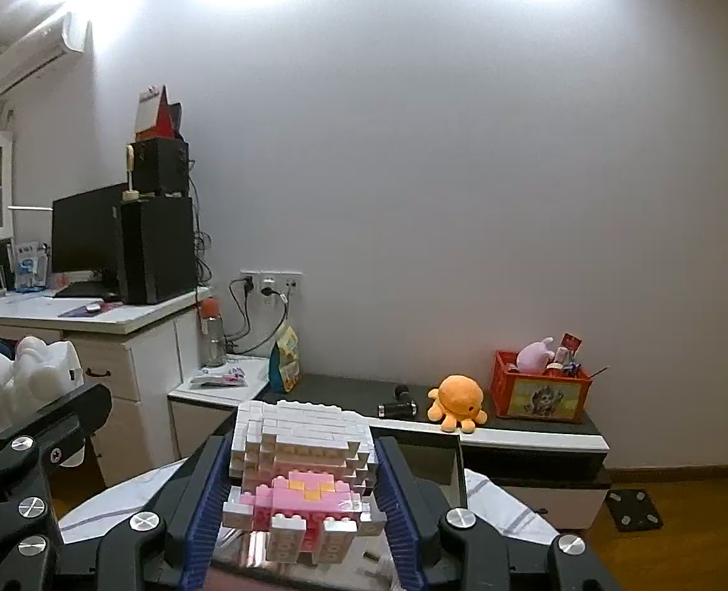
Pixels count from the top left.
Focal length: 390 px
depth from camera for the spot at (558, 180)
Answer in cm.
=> 123.7 cm
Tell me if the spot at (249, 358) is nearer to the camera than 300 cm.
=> Yes
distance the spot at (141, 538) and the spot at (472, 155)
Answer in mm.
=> 1392 mm
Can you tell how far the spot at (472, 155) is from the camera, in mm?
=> 1267 mm
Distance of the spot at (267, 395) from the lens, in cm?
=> 125.9 cm
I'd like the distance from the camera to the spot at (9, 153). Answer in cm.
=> 150.4 cm
